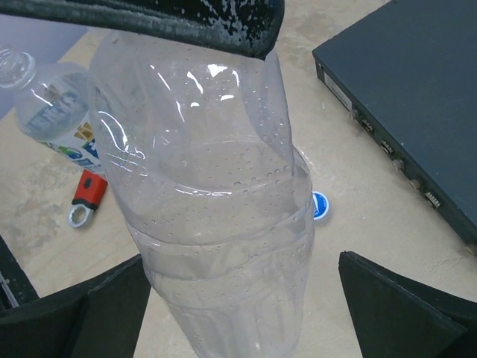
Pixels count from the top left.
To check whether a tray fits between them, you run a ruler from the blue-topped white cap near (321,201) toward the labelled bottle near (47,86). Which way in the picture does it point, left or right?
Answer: left
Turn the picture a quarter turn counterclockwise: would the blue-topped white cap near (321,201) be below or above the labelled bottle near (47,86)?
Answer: above
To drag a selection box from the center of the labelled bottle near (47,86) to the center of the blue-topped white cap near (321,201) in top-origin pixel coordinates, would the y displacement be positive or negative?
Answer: positive
